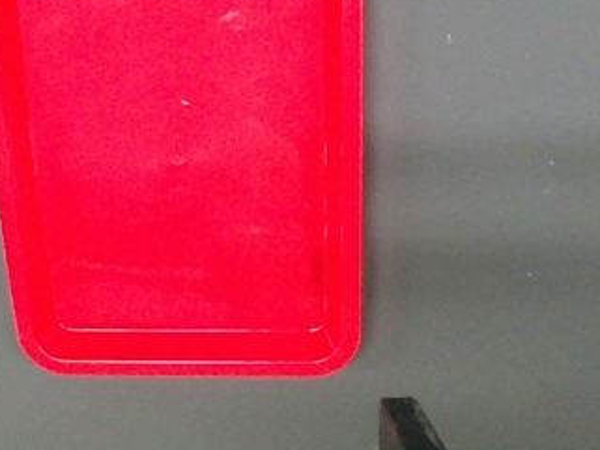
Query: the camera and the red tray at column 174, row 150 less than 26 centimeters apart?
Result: no
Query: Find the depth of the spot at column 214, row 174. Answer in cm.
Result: 53.5
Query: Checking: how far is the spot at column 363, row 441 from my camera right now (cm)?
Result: 61.7
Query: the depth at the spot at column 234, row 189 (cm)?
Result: 53.9
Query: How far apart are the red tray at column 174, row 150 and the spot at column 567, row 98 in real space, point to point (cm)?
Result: 27.9
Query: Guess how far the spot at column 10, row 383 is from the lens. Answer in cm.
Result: 59.8
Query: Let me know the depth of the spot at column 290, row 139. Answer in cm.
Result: 52.6
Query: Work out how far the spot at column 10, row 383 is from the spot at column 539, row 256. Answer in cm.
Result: 43.6
